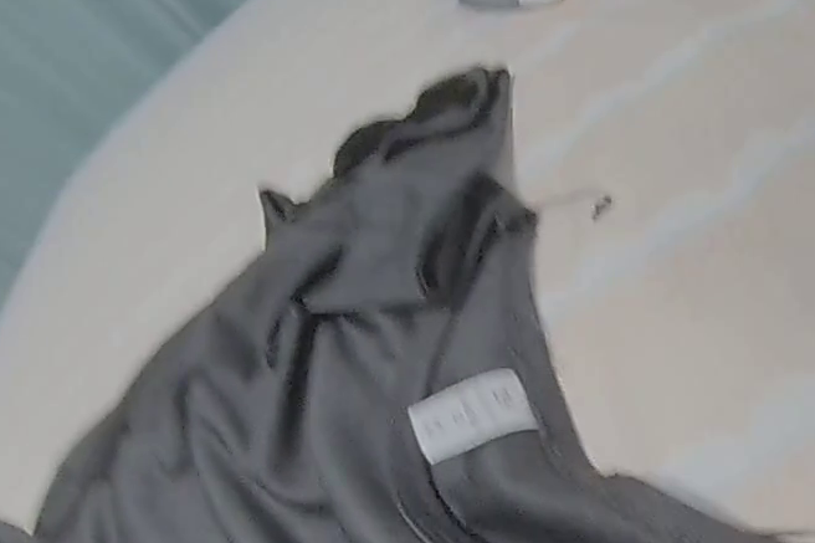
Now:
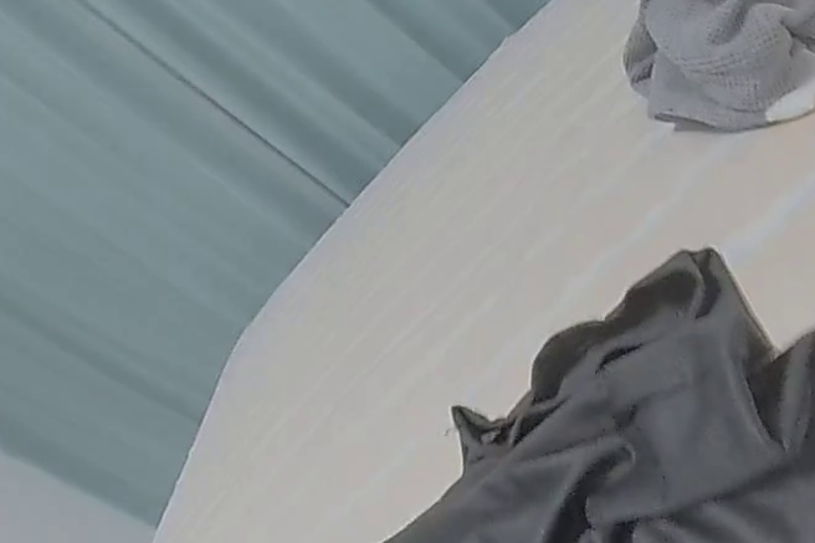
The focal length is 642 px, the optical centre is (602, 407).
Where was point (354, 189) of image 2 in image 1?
[208, 28]
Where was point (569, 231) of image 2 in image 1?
[354, 85]
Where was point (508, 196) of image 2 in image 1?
[323, 49]
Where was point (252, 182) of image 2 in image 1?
[106, 11]
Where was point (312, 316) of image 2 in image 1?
[142, 151]
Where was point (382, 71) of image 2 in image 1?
out of view
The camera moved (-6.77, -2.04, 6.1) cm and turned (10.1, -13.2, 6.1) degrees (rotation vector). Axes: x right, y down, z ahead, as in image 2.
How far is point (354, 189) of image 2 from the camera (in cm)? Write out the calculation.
In image 1: (208, 28)
Lens distortion: too large to triangulate
Depth by eye ≈ 150.7 cm
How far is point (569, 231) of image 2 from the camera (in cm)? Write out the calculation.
In image 1: (354, 85)
Lens distortion: too large to triangulate
Depth by eye ≈ 38.6 cm
